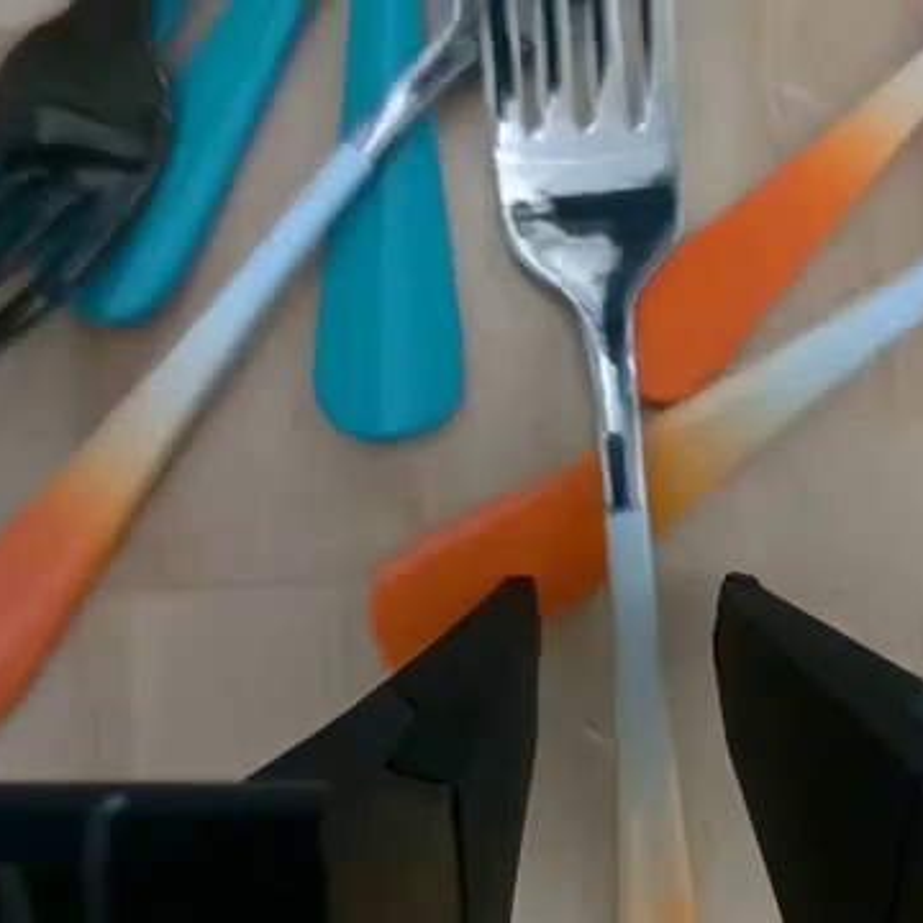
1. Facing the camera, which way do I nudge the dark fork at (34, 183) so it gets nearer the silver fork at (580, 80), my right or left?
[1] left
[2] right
1
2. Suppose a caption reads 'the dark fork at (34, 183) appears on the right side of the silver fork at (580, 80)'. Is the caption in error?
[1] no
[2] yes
2
